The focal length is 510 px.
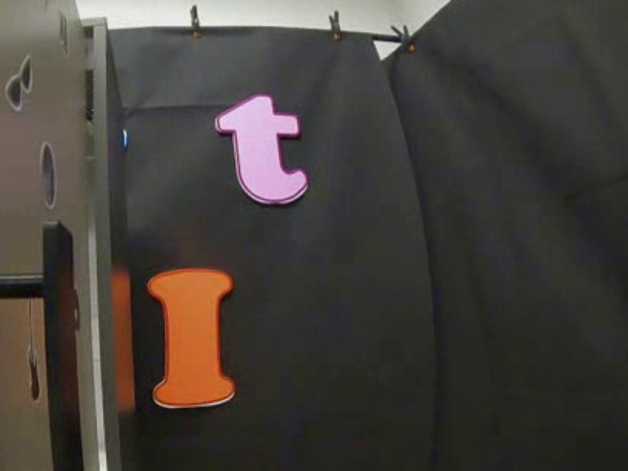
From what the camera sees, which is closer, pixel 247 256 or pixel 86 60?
pixel 86 60

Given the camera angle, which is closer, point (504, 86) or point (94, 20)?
point (94, 20)

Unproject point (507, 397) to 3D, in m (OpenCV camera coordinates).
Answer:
(0.412, 0.341, 0.894)

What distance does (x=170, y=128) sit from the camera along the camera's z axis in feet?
3.527

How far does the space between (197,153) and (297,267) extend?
1.191ft

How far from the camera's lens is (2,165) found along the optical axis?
181mm

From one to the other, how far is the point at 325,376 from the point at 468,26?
96.4 cm

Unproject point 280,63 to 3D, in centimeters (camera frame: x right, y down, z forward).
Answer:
(-5.7, -49.3, 120.2)

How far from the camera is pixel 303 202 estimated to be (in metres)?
1.114

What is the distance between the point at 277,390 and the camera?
3.273 ft

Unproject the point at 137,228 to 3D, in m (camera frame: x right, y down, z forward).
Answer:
(-0.370, -0.018, 0.997)

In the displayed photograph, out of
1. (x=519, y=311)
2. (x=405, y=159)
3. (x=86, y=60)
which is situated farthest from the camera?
(x=405, y=159)

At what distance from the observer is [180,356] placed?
0.961 m

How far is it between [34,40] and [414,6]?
82.37 inches

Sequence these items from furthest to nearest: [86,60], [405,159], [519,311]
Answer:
[405,159] > [519,311] > [86,60]

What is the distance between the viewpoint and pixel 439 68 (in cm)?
117.3

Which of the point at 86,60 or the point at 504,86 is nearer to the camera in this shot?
the point at 86,60

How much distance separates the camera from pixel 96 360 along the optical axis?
43.8cm

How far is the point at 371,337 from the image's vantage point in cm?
105.5

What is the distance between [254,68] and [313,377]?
0.837m

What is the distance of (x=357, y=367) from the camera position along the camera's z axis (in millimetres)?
1034

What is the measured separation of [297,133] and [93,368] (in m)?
0.861

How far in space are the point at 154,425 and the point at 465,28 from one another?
4.072ft
